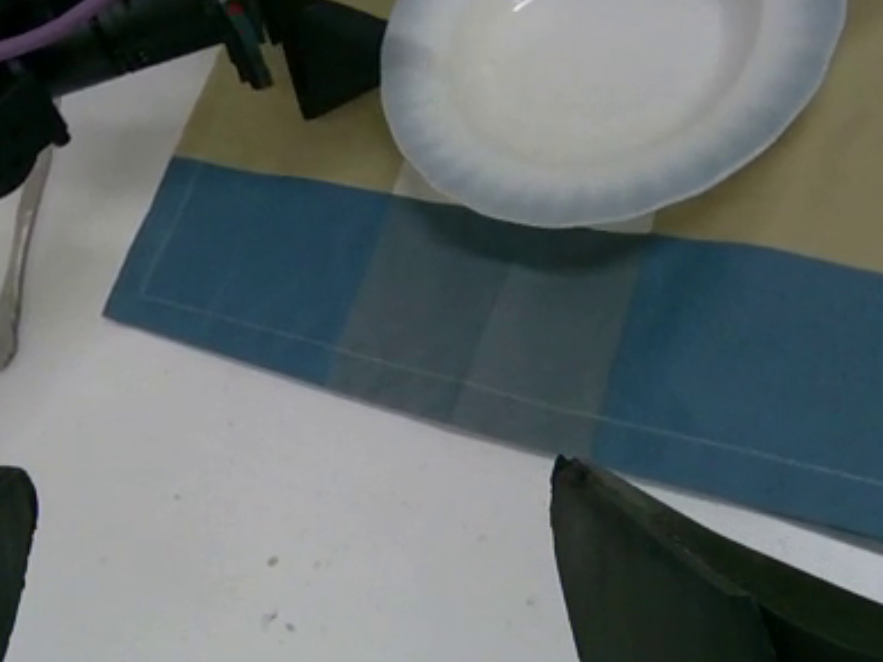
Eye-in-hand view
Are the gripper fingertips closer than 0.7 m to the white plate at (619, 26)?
Yep.
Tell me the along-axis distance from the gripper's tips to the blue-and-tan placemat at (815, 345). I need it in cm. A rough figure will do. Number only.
16
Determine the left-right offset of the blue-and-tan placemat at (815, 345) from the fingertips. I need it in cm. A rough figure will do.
21 right
